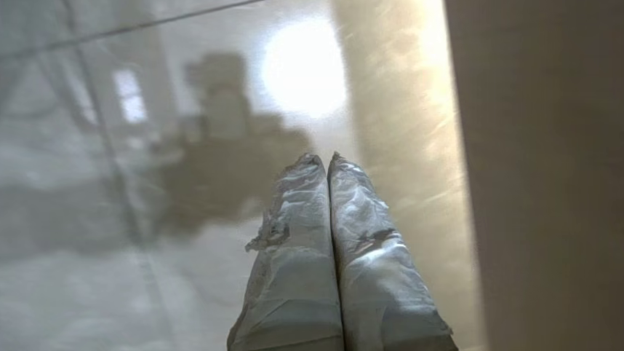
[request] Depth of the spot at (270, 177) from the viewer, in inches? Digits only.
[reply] 26.6
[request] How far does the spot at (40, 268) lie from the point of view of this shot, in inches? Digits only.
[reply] 26.5
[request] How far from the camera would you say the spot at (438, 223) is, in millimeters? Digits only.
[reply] 715
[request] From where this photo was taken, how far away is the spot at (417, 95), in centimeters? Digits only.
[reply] 67.1
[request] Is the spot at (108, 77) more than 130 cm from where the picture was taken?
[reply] no
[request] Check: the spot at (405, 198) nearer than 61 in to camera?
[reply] yes
